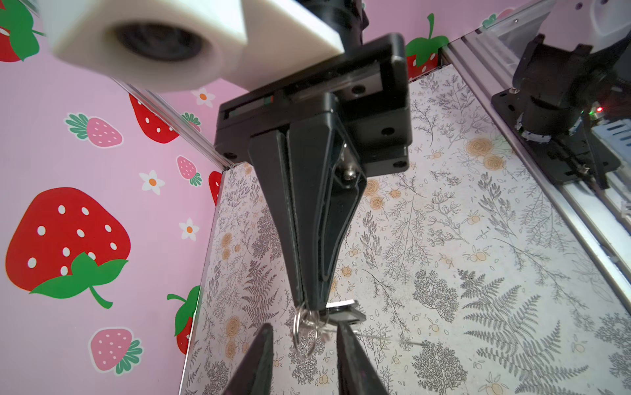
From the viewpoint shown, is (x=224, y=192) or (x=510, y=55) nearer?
(x=510, y=55)

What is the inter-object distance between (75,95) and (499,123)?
854mm

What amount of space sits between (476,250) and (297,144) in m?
0.370

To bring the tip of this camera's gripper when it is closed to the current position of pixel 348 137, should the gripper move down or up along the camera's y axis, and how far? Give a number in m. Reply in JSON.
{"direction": "up", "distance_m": 0.083}

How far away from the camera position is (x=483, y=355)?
0.938 feet

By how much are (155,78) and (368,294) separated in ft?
1.304

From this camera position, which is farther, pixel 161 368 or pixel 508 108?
pixel 161 368

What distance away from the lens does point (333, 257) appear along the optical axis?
117 mm

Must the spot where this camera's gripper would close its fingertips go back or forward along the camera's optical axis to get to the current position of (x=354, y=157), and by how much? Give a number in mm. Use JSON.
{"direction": "forward", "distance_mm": 23}

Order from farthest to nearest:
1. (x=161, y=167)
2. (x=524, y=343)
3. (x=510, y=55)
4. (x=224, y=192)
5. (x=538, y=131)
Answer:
1. (x=224, y=192)
2. (x=161, y=167)
3. (x=510, y=55)
4. (x=538, y=131)
5. (x=524, y=343)

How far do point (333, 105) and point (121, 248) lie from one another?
1.879 feet

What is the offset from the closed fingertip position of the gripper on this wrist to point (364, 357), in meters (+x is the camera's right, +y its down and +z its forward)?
(0.020, -0.005, -0.022)

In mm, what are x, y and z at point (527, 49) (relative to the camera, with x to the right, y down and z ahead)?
(285, -189, 284)

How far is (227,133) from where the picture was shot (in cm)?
11.8

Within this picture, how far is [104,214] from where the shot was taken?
0.464m

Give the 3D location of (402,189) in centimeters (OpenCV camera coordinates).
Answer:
(19.2, -3.2, 43.8)

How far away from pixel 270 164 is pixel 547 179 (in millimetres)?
450

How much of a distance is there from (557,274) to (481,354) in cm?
13.9

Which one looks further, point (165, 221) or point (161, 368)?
point (165, 221)

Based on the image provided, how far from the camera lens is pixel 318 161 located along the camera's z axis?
0.093 metres

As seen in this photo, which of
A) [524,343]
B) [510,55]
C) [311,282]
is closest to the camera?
[311,282]

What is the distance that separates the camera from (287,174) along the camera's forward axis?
4.08 inches

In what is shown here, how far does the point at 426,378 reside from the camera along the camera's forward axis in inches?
11.90

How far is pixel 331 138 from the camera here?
9.1 centimetres

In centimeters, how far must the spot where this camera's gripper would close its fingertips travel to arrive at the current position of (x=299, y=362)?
35.8

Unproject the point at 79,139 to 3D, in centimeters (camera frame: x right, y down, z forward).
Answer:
(-47.3, -13.3, 45.9)

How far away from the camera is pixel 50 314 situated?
1.183ft
